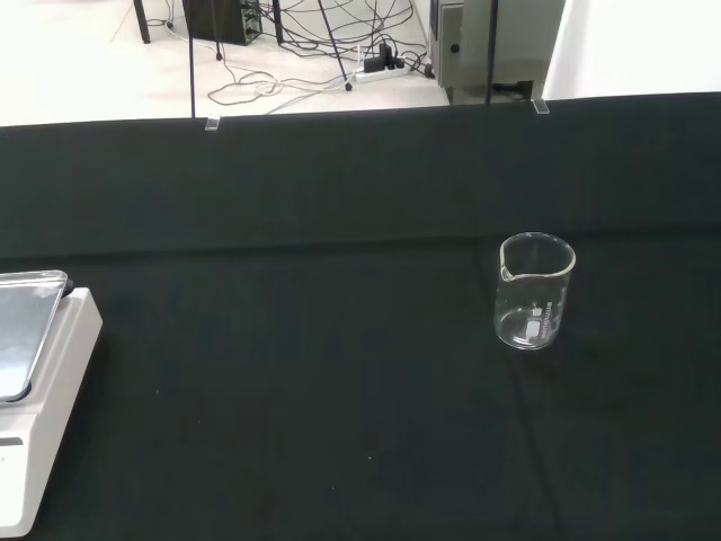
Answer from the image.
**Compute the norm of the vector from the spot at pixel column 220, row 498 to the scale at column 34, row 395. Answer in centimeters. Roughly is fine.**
Approximately 18 cm.

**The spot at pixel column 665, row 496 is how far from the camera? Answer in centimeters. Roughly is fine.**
That's 56 cm.

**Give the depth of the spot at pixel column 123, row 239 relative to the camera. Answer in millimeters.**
It's about 824 mm away.

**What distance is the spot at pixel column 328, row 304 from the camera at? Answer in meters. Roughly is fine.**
It's roughly 0.73 m from the lens.

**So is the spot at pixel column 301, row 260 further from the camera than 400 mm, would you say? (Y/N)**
Y

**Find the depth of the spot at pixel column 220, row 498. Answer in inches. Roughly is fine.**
Roughly 22 in.

